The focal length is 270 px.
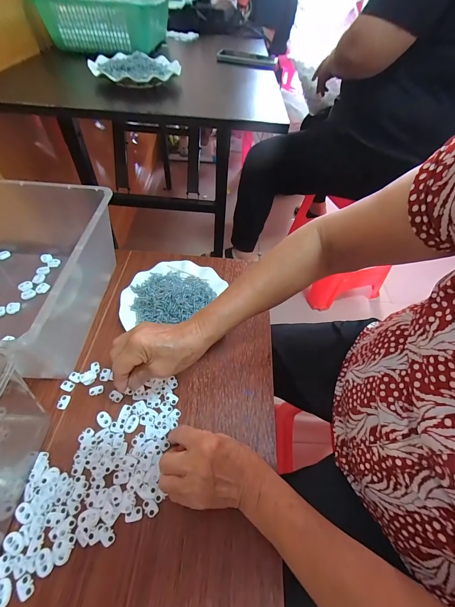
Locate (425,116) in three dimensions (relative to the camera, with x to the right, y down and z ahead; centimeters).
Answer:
(54.0, -51.1, 72.9)

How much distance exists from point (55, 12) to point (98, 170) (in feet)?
1.182

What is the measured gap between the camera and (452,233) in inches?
8.03

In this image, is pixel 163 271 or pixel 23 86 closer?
pixel 163 271

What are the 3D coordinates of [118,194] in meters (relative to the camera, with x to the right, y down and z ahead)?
(-0.298, -0.299, 0.733)

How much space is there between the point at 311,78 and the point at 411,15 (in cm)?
47.2

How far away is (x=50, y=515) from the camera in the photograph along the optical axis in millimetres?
295

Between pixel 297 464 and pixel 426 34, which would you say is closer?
pixel 426 34

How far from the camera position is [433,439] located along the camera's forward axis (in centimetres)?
20.7

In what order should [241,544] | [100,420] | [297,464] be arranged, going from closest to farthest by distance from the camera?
[241,544]
[100,420]
[297,464]

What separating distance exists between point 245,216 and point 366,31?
650 mm

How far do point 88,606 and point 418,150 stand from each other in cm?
118.9

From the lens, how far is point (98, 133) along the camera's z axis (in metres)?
0.640

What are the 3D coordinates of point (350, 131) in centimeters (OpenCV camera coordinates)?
(37.8, -52.9, 82.3)

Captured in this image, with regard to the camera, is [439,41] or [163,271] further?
[439,41]

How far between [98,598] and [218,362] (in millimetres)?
279

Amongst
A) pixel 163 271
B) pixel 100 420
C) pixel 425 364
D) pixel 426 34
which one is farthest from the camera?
pixel 426 34

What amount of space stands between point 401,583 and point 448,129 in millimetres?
1041

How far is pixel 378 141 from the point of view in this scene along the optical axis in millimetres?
804

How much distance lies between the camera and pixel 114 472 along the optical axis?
32.2 centimetres

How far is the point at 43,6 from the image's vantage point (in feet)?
2.073

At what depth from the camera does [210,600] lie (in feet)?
0.883

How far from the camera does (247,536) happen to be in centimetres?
30.0
